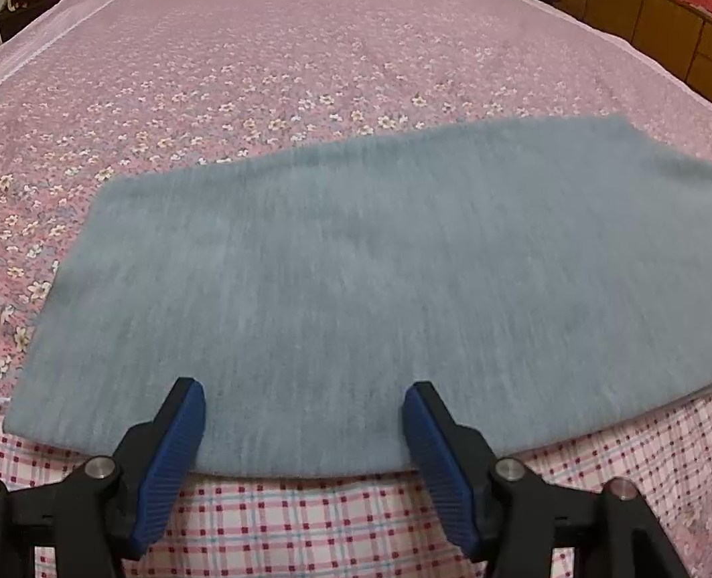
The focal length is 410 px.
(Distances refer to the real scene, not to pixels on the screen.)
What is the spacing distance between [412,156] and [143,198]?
15.4 cm

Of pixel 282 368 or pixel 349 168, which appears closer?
pixel 282 368

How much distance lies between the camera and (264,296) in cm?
15.8

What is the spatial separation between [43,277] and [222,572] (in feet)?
0.53

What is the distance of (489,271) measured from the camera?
0.17 m

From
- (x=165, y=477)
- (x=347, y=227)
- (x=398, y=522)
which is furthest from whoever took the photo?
(x=347, y=227)

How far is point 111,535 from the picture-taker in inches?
2.19

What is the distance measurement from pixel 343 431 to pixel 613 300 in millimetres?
133

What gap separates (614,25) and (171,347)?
2569 millimetres

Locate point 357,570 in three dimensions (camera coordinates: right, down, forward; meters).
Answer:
(0.003, 0.085, 0.106)

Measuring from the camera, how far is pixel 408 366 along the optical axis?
14.2 centimetres

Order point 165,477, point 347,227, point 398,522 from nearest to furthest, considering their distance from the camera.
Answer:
point 165,477, point 398,522, point 347,227

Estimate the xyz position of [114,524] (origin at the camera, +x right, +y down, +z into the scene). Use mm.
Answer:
(-43, 44, 58)

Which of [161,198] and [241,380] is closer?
[241,380]

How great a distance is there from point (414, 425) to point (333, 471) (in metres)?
0.03

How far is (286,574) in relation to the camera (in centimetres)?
10.2

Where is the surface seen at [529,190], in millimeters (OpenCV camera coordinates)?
(99, -54, 216)

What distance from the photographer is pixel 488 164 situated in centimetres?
23.1

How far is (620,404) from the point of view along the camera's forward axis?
0.13 m

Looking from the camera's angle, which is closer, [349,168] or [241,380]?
[241,380]

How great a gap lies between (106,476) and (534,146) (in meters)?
0.28

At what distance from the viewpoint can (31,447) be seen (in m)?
0.11

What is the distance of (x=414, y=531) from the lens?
0.377ft
